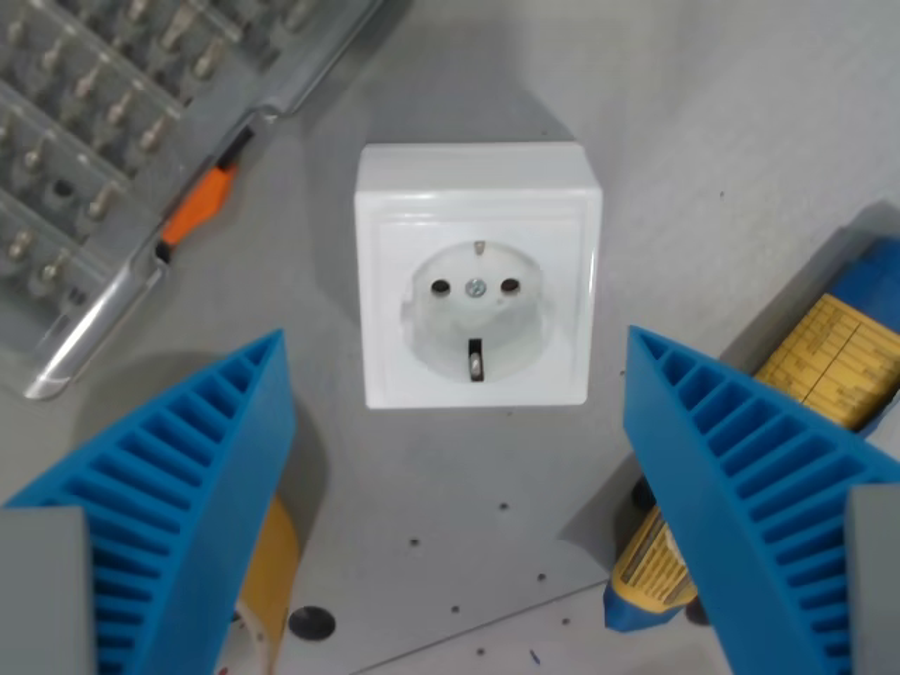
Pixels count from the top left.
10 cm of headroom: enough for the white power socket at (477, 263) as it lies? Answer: yep
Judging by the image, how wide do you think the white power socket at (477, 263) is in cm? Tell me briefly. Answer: 6.0 cm wide.
